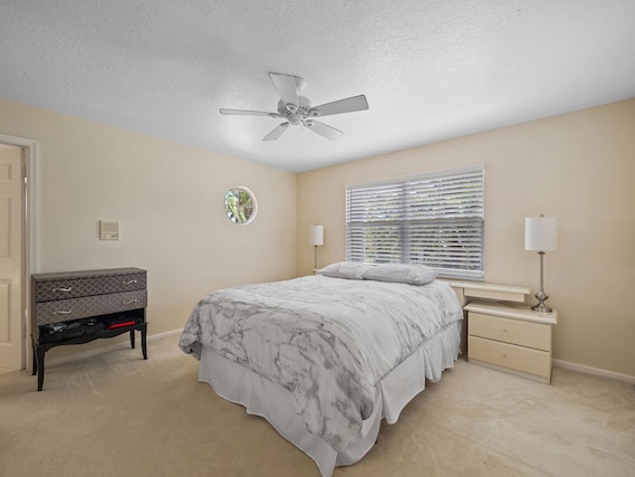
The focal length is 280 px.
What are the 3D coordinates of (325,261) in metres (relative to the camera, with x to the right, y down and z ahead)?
(0.12, 0.41, 4.97)

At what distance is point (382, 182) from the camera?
4239 millimetres

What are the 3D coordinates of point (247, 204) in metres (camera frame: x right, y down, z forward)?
(-1.19, -0.56, 4.68)

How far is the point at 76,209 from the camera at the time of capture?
291cm

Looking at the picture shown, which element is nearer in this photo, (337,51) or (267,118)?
(337,51)

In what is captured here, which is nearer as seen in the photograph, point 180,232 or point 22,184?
point 22,184

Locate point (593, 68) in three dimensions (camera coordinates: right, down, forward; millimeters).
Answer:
(2045, -1264, 2206)

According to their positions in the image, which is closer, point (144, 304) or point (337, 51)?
point (337, 51)

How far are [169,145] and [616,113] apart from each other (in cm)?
479

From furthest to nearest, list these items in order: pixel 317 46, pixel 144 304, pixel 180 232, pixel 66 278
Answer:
pixel 180 232, pixel 144 304, pixel 66 278, pixel 317 46

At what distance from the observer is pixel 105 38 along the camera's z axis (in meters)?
1.76

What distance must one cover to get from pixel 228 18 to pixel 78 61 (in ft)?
4.18

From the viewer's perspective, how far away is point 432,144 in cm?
378

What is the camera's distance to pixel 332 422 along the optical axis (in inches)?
58.5

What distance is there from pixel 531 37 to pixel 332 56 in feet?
4.12

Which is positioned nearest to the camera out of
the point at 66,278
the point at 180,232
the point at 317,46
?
the point at 317,46

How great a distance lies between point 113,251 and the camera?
3.18 metres

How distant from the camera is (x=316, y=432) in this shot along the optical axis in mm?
1501

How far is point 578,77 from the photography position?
2328 mm

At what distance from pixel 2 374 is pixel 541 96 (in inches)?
220

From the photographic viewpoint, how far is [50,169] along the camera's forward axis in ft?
9.02

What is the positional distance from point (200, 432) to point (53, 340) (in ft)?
5.41

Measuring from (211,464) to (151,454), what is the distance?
398mm
